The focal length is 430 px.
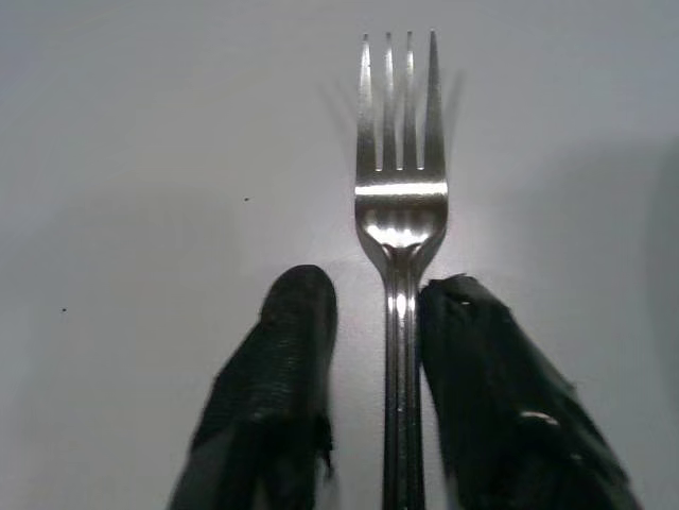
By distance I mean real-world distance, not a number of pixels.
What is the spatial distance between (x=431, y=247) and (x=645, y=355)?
0.177 feet

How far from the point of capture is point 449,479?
0.275 ft

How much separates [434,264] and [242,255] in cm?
5.2

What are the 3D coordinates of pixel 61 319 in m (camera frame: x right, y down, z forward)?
(-0.077, 0.018, 0.118)

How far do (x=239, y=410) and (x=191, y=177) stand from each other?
91 millimetres

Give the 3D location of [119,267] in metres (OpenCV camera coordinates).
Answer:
(-0.064, 0.004, 0.123)

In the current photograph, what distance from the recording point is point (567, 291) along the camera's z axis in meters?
0.107

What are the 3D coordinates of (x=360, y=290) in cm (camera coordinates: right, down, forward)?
(0.4, 1.0, 11.3)

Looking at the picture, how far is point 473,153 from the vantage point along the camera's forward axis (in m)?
0.127

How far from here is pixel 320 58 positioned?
151 mm

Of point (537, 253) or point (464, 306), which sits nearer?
point (464, 306)

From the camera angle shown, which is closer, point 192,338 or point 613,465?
point 613,465

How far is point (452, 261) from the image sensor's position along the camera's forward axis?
0.372 ft

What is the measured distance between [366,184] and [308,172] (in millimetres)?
25

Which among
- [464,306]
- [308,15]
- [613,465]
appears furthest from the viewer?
[308,15]

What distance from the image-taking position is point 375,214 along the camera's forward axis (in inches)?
4.30

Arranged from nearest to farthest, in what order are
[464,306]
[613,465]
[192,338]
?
[613,465] → [464,306] → [192,338]

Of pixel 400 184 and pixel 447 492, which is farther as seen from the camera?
pixel 400 184

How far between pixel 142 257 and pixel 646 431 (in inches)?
5.15

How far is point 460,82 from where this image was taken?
0.139 meters

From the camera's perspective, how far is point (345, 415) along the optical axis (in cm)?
9.7

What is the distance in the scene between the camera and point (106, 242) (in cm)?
12.7

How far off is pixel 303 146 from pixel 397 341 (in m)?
0.071
